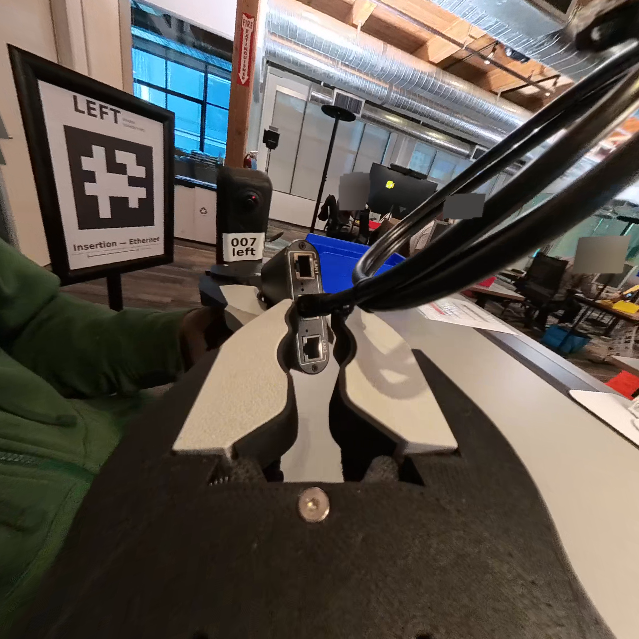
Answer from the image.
(1) the depth at pixel (249, 341)? Use meters. A rough figure will do. Digits only.
Solution: 0.10
(2) So how far is pixel (493, 40) from pixel (323, 417)? Use meters. A rough figure will do. Digits only.
Solution: 5.59
(3) What is the direct line distance between pixel (322, 37) and pixel (249, 341)? Use meters. A rough figure will do. Digits only.
Solution: 5.11
(4) What's the distance to pixel (493, 40) from the camera position? Use meters. A rough figure will do. Digits only.
Solution: 3.60
(5) how about pixel (322, 37), is it farther than 1 meter from the camera
Solution: yep
(6) Camera-to-pixel (527, 632) range? Use meters. A rough figure will do. Digits only.
Solution: 0.04
